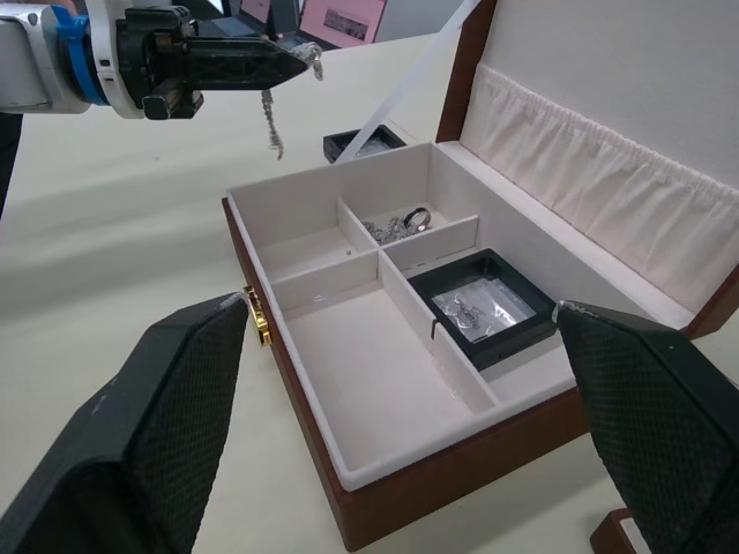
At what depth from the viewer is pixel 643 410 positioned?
7.3cm

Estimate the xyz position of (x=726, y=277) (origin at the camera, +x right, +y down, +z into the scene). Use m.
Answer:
(0.166, 0.002, 0.204)

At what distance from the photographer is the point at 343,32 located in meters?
1.111

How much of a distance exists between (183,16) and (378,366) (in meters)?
0.239

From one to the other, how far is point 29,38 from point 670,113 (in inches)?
13.74

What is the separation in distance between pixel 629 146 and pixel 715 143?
40mm

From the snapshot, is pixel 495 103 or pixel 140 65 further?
pixel 495 103

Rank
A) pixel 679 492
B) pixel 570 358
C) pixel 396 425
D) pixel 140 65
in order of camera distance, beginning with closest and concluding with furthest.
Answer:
1. pixel 679 492
2. pixel 570 358
3. pixel 396 425
4. pixel 140 65

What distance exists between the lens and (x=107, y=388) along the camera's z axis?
6.3 cm

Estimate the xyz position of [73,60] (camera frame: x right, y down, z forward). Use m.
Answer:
(-0.174, -0.127, 0.266)

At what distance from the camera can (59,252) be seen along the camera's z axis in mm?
355

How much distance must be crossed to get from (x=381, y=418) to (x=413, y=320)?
0.063 m

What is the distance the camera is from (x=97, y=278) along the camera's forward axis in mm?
331

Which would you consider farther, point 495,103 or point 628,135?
point 495,103

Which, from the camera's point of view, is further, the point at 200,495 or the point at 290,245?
the point at 290,245

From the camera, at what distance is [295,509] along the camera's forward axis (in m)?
0.207

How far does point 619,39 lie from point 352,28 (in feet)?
3.243

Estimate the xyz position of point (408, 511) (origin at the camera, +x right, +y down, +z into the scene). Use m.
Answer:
(0.017, 0.100, 0.189)

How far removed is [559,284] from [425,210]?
116 millimetres

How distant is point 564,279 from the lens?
0.258 meters

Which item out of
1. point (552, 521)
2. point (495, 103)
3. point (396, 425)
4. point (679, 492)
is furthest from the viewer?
point (495, 103)

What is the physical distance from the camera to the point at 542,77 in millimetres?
285

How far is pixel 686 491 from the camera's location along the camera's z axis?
0.064m
